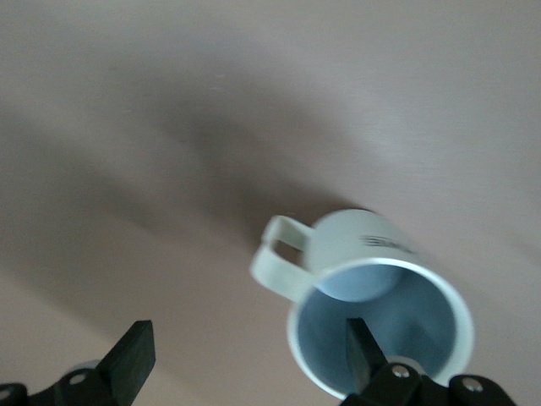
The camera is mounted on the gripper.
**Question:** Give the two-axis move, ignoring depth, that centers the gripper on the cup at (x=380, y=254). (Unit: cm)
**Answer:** 6.0 right and 3.9 up

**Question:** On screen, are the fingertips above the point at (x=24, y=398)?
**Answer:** yes

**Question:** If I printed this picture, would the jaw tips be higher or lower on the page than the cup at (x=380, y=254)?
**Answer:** lower

